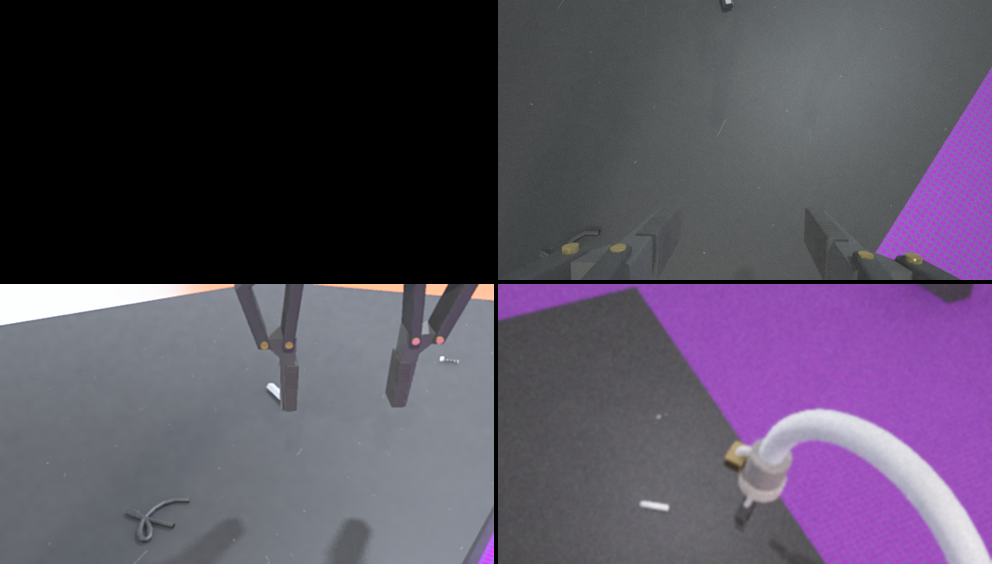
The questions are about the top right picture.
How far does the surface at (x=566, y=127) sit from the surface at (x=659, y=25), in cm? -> About 11.8 centimetres, straight-line.
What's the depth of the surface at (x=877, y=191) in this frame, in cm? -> Approximately 20.5 centimetres.
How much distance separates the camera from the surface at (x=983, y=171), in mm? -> Depth: 1146 millimetres.
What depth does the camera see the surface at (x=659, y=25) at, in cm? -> 22.8 centimetres.
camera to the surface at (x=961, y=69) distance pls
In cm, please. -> 23.1 centimetres from the camera.
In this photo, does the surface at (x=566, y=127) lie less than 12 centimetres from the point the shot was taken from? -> no
